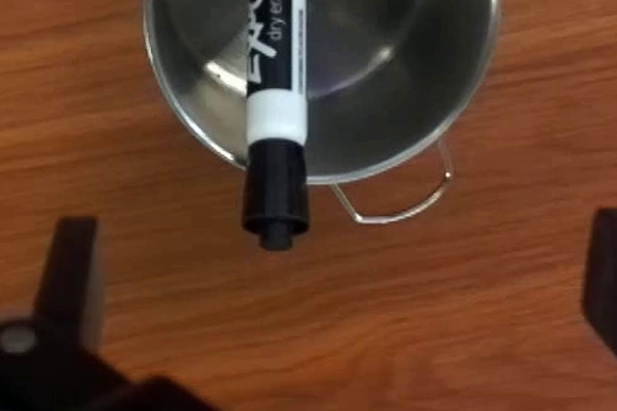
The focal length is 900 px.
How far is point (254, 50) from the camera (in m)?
0.253
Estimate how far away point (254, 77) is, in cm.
25.1
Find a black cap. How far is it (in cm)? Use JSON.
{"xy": [275, 215], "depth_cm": 23.0}
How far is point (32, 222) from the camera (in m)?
0.339
